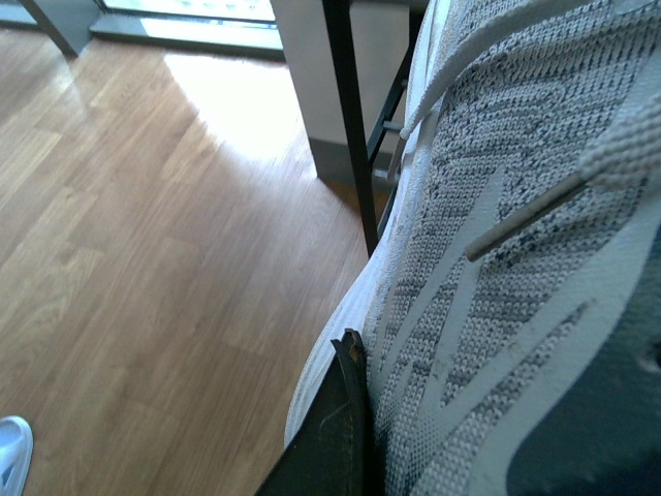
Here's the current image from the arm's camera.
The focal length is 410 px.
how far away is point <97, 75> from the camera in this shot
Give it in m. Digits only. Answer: 1.156
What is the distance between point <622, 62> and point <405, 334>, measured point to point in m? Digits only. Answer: 0.060
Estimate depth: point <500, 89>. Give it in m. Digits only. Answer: 0.084
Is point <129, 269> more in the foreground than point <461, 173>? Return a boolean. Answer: false
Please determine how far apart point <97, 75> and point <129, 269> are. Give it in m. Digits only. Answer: 0.686
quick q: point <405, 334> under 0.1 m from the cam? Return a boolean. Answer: true
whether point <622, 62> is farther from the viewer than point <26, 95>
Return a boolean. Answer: false
